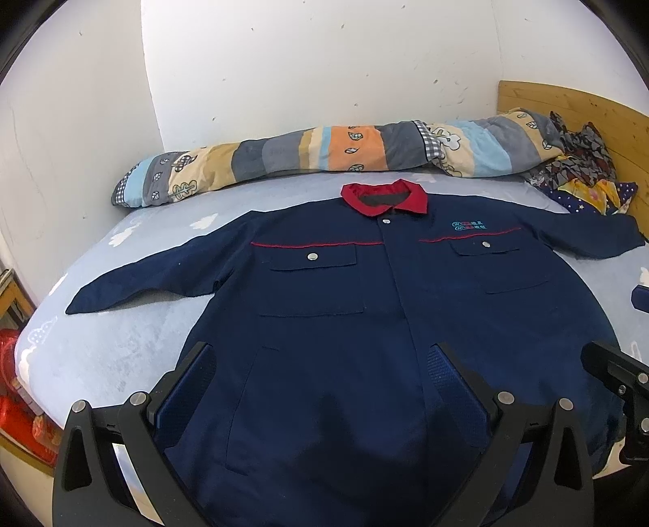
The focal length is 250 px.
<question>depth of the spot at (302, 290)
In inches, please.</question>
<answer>12.2 inches</answer>
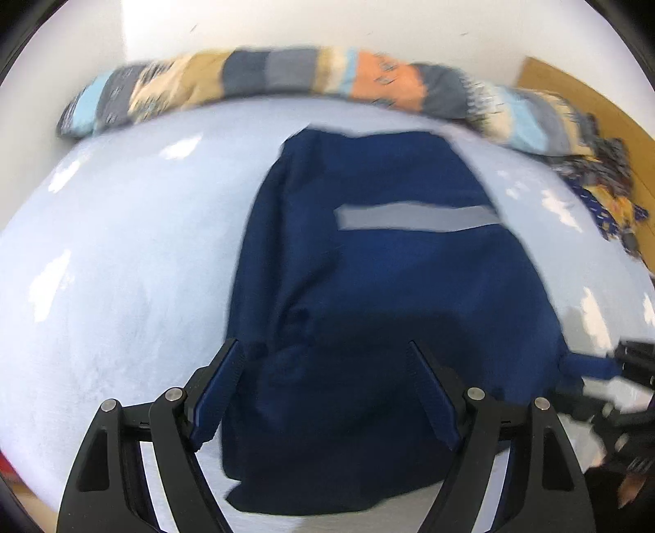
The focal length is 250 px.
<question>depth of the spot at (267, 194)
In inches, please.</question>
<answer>8.1 inches</answer>
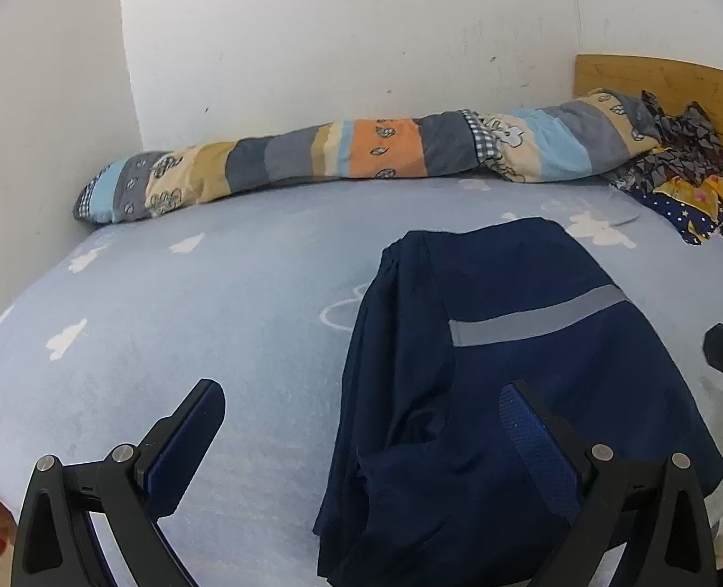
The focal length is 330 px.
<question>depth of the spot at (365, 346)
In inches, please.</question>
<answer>9.1 inches</answer>
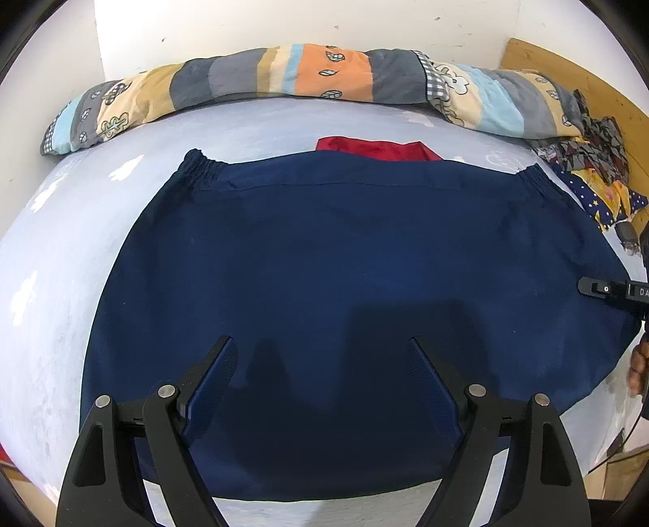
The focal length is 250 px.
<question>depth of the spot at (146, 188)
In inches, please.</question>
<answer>10.8 inches</answer>
